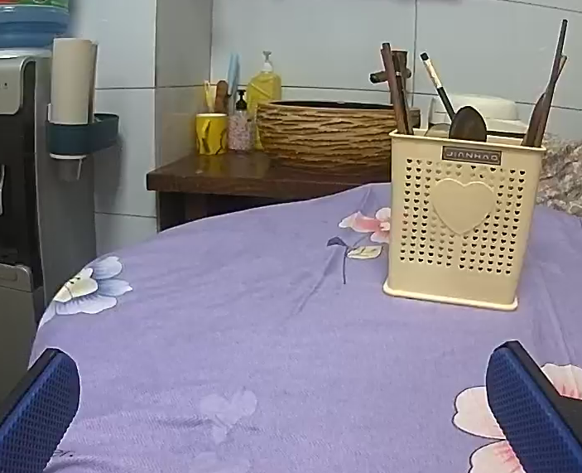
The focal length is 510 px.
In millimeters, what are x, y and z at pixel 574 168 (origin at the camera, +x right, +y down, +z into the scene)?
(592, -133, 936)

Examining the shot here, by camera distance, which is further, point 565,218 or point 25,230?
point 25,230

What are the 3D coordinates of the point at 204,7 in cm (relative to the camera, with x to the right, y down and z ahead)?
(-24.1, -63.7, 130.9)

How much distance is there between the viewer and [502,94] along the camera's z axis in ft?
4.37

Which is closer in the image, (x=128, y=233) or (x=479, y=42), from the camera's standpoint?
(x=128, y=233)

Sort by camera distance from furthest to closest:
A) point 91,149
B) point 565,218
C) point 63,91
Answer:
point 91,149 > point 63,91 > point 565,218

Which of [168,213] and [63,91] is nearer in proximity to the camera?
[63,91]

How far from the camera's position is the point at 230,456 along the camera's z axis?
26.5 cm

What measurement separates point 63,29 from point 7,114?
267mm

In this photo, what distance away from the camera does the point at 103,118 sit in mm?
993

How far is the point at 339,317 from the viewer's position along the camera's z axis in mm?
433

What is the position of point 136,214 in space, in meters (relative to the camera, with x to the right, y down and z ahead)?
(-0.361, -0.050, 1.152)

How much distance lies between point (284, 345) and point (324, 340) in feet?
0.11

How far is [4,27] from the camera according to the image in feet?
2.75

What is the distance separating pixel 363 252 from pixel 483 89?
986mm

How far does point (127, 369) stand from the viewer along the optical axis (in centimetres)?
34.0

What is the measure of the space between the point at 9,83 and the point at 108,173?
14.52 inches

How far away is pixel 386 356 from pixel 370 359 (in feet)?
0.04

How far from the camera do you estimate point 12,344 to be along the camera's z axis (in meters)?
0.96

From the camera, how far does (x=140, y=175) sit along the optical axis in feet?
3.68

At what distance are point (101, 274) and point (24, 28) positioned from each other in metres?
0.69

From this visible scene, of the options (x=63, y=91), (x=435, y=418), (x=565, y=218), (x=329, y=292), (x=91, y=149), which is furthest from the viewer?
(x=91, y=149)

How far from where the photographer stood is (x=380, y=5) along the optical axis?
51.43 inches
